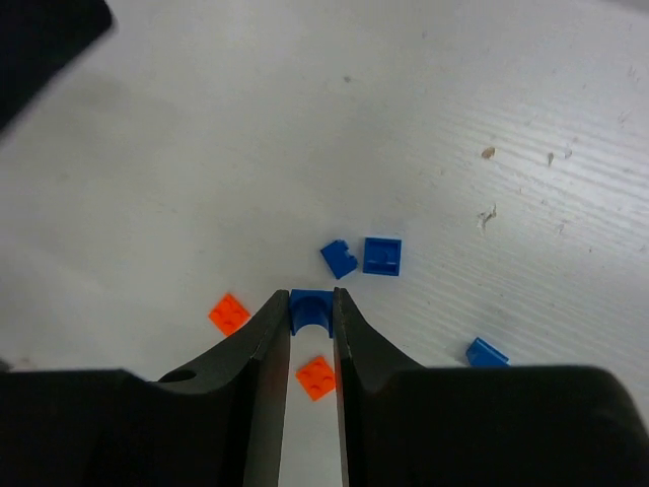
From this vantage point, how far off is the surface at x=377, y=90 in cm?
approx. 17.9 centimetres
Need to know the nearer one: the notched blue lego at x=339, y=258 or the blue arch at x=311, y=309.
the blue arch
So how far is the desk at x=152, y=152 from the notched blue lego at x=339, y=258 in cm?
approx. 11.2 centimetres
Can you tell me which is farther away, the square blue lego at x=382, y=256 or the surface at x=53, y=196?
the surface at x=53, y=196
what is distance between the orange plate at x=230, y=312 and the square blue lego at x=382, y=256
I need it in cm.
approx. 8.2 centimetres
Could you figure out which of the surface at x=526, y=178 and the orange plate at x=230, y=312 is farther away?
the orange plate at x=230, y=312
Camera-to-desk at x=152, y=152 range in cm?
approx. 20.6 centimetres
